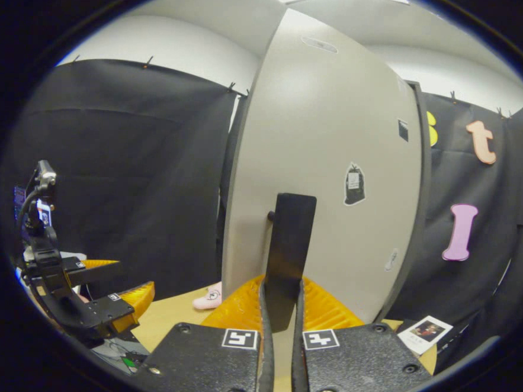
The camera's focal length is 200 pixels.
the spot at [140, 190] z-depth ... 62 centimeters.
camera range to the spot at [127, 247] ... 58 centimeters.
distance camera to the spot at [131, 154] ... 58 centimeters.
viewer distance to the spot at [285, 199] ... 11 centimeters.
spatial distance the spot at [145, 142] to the spot at [285, 199] ... 71 centimeters.
line length the spot at [140, 190] to the spot at [127, 185] ... 6 centimeters.
depth reading for the spot at [145, 142] ... 61 centimeters.
the spot at [121, 217] distance from lens ... 55 centimeters.
